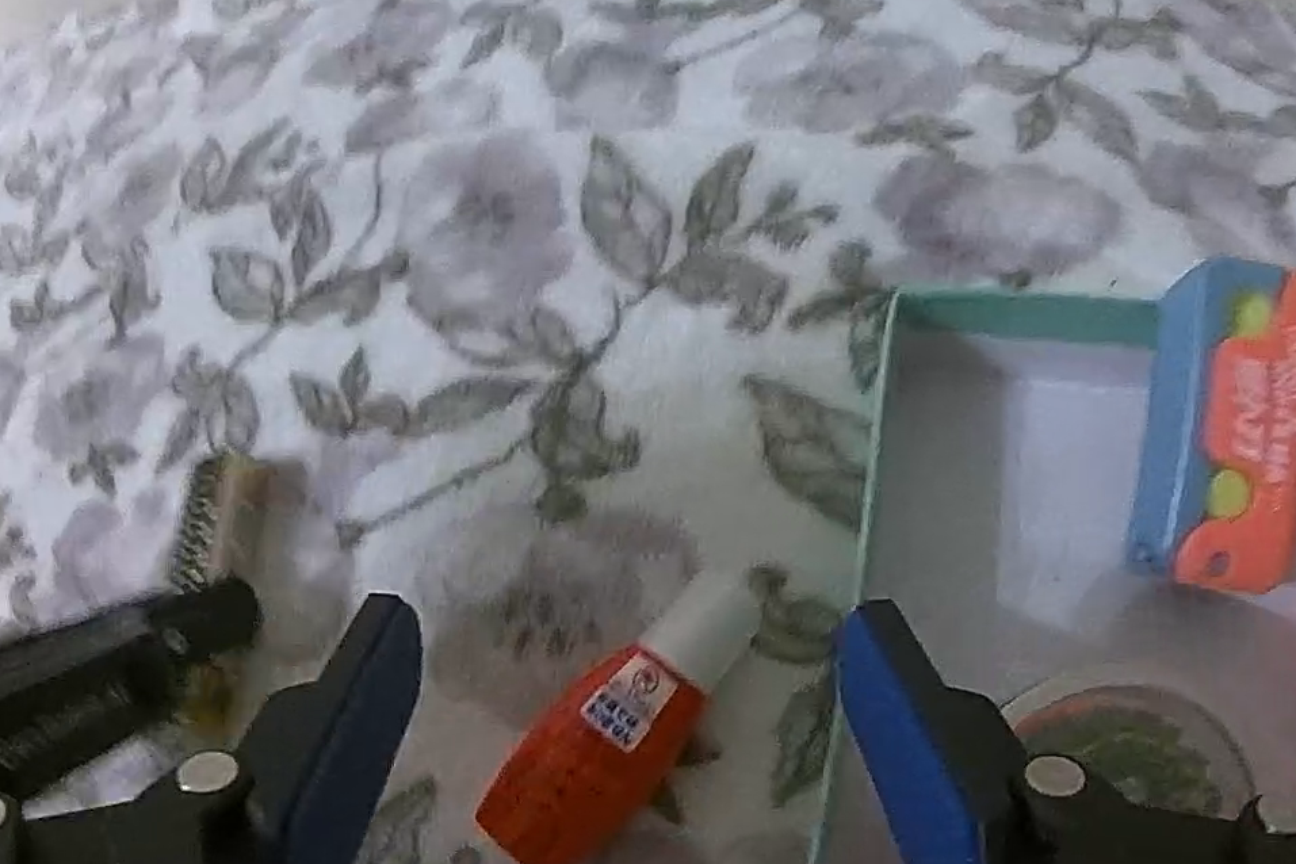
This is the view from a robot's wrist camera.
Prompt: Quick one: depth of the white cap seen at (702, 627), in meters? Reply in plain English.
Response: Measured from the camera, the white cap seen at (702, 627) is 0.169 m away.

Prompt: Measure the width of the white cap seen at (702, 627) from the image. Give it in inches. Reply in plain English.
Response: The white cap seen at (702, 627) has a width of 0.7 in.

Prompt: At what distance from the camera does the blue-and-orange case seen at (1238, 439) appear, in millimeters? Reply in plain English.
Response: The z-distance from the camera to the blue-and-orange case seen at (1238, 439) is 134 mm.

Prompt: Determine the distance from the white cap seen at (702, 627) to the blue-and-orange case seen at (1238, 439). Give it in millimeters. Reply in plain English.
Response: The distance of the white cap seen at (702, 627) from the blue-and-orange case seen at (1238, 439) is about 120 mm.

